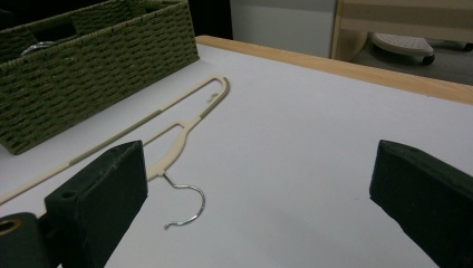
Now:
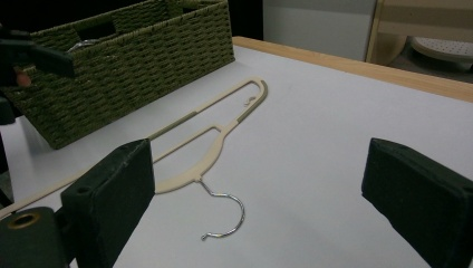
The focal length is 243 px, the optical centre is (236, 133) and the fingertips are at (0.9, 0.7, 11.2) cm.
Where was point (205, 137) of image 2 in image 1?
[169, 134]
